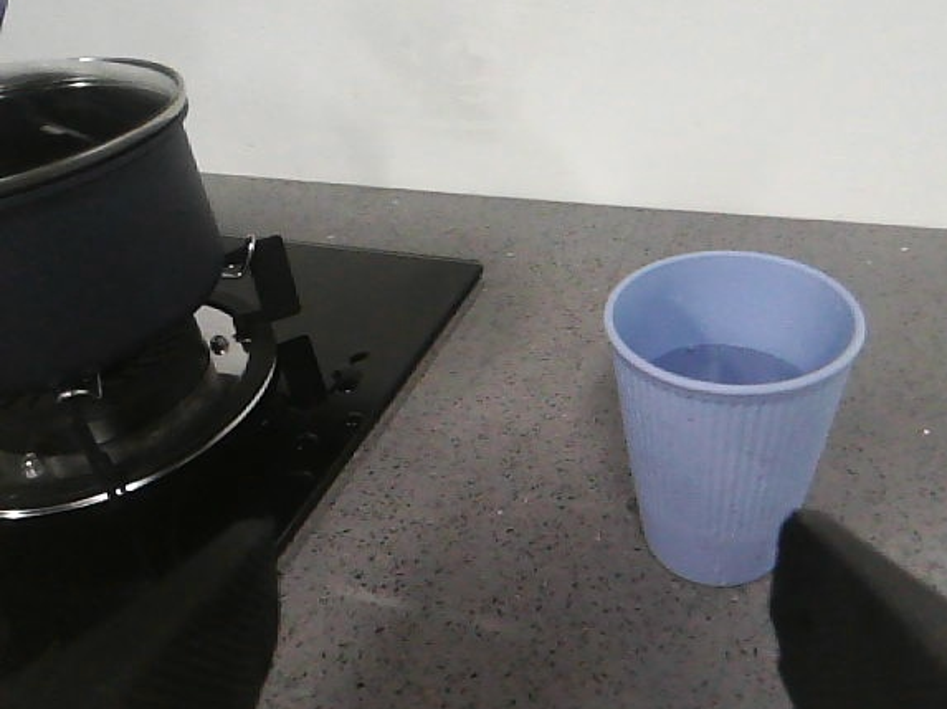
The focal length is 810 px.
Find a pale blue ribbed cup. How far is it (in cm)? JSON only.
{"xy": [724, 452], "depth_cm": 25.3}
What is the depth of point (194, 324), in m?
0.419
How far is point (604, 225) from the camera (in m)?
0.546
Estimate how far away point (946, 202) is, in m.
0.505
